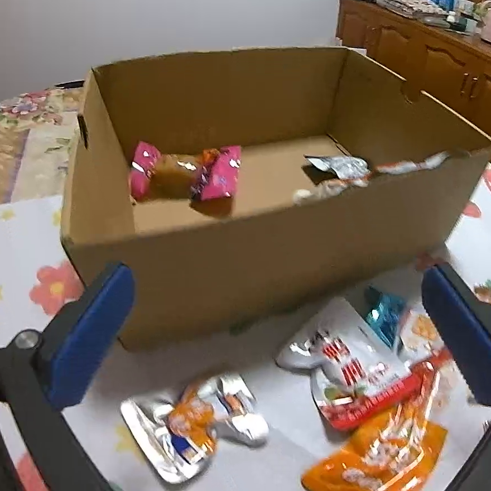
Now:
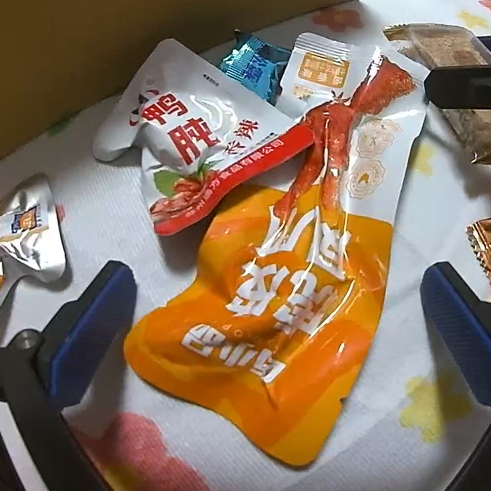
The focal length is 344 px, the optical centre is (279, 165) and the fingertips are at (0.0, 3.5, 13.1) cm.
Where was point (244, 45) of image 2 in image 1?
[380, 303]
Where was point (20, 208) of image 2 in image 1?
[219, 390]
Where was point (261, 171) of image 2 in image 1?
[393, 400]
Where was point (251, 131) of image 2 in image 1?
[384, 371]
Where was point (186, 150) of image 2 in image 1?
[349, 380]
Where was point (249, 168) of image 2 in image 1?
[388, 399]
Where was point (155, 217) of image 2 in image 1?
[326, 414]
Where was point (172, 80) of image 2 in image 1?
[339, 327]
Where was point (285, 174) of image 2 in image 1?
[400, 399]
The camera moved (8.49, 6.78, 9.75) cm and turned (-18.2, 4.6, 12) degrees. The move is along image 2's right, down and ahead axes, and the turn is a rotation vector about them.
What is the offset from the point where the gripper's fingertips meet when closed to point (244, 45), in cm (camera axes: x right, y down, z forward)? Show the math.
Same point in image 1: (380, 303)
Lens distortion: too large to triangulate
Depth: about 16.1 cm
Right of the camera: about -1.7 cm
Down from the camera: about -5.9 cm
Offset = (right, down, depth) - fingertips = (-1.7, -5.9, 16.1) - (0.0, 3.5, 13.1) = (-1.7, -9.4, 3.0) cm
Would the fingertips close on that exact spot? no
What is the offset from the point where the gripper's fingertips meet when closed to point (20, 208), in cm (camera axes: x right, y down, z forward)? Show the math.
Same point in image 1: (219, 390)
Lens distortion: too large to triangulate
Depth: about 11.7 cm
Right of the camera: about -11.2 cm
Down from the camera: about 1.8 cm
Offset = (right, down, depth) - fingertips = (-11.2, 1.8, 11.7) - (0.0, 3.5, 13.1) = (-11.2, -1.7, -1.4) cm
Would the fingertips close on that exact spot? no
